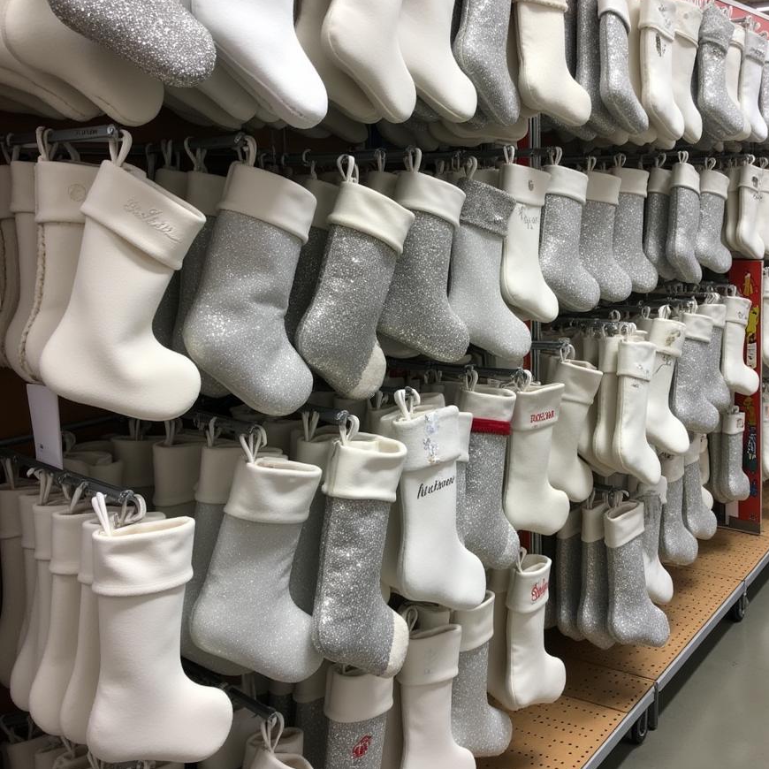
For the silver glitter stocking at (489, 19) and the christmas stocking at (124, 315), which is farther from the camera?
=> silver glitter stocking
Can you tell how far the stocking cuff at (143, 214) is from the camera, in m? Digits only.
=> 2.29
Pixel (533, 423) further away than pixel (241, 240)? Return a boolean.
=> True
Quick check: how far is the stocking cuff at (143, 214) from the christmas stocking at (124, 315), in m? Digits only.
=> 0.18
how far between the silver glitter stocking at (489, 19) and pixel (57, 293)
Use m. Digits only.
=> 1.14
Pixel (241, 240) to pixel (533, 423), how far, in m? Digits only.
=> 1.02
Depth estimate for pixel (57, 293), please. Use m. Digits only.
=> 2.38
